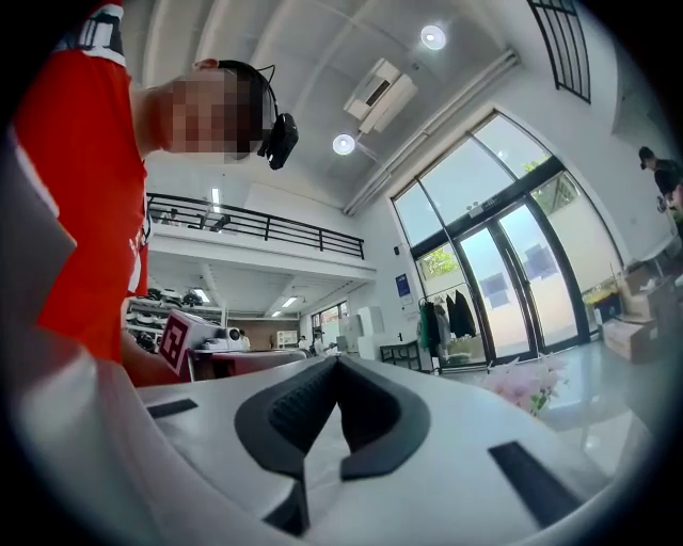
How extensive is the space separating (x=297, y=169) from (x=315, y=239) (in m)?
2.107

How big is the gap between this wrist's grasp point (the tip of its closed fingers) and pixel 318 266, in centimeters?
282.9

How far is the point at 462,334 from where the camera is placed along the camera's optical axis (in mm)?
1885

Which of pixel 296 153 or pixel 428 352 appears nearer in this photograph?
pixel 428 352

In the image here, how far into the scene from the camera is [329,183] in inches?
163.63

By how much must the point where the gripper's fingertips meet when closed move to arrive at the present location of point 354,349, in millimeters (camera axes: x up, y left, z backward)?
(-1646, -324, -3140)

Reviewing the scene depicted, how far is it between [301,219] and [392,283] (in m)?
2.339

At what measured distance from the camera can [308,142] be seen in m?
3.130

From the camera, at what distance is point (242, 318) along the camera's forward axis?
500.3 cm

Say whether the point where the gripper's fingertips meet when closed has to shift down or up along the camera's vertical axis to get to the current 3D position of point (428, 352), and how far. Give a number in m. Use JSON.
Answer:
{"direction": "down", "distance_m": 1.240}

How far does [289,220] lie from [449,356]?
384.0cm

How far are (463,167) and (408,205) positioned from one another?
1.362 metres

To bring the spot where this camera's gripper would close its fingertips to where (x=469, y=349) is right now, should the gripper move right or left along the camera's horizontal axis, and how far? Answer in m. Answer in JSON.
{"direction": "right", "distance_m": 2.013}

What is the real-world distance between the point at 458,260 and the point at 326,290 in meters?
3.292

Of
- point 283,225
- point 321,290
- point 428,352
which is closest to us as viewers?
point 428,352

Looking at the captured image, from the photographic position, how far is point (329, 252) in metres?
3.404

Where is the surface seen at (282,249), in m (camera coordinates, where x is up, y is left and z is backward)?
(0.360, 0.961, -2.566)

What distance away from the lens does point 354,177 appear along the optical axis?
408.5cm

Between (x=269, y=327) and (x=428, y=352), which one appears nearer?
(x=428, y=352)

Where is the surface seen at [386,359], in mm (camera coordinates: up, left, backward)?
(-1678, -876, -2719)

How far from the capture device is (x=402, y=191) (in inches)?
132.60

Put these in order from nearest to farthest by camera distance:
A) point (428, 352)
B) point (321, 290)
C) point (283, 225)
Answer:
point (428, 352) < point (283, 225) < point (321, 290)

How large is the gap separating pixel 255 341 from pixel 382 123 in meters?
7.026

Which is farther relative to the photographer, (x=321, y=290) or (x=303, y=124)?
(x=321, y=290)

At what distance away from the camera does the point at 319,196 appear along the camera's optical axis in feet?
12.508

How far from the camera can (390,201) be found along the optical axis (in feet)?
11.442

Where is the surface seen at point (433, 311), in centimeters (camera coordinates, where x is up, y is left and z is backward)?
(-63.0, -142.6, -220.1)
